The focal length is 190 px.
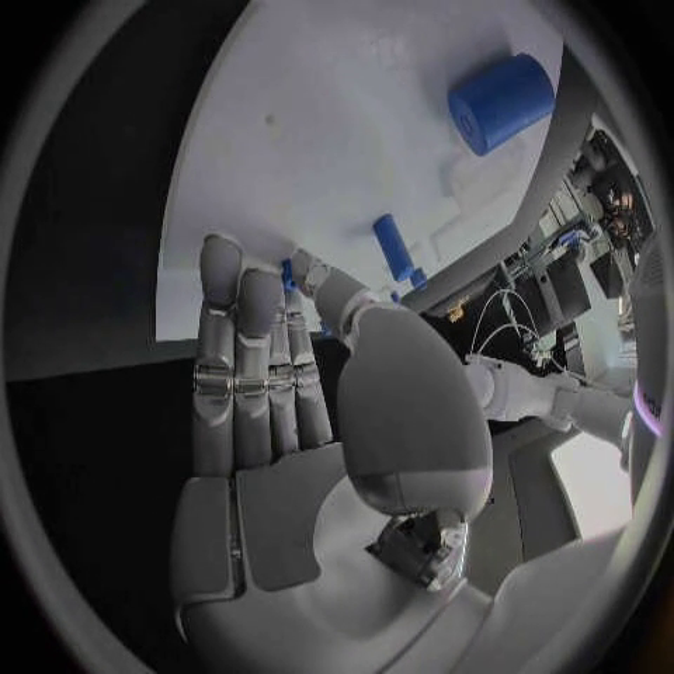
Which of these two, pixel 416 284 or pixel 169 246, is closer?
pixel 169 246

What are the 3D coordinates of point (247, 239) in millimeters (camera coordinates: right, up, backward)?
(-50, 47, -101)

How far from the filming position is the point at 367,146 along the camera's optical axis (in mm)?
80

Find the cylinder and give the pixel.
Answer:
[501, 103]

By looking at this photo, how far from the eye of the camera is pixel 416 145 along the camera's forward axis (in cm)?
8.4

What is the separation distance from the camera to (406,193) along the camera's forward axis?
0.391 feet

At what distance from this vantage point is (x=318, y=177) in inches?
3.39

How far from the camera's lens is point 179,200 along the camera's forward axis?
0.196ft

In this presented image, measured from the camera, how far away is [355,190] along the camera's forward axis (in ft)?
0.339

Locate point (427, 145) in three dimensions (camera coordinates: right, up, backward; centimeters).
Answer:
(5.9, 9.4, -8.5)

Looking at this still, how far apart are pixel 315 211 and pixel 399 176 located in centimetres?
5.9

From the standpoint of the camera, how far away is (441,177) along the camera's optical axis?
11.1 cm

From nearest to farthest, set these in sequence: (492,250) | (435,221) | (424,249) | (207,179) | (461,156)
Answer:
(207,179) < (461,156) < (435,221) < (424,249) < (492,250)

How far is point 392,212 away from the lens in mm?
134

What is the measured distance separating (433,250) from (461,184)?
105 mm

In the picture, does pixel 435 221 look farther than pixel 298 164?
Yes

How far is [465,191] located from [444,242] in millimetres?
84
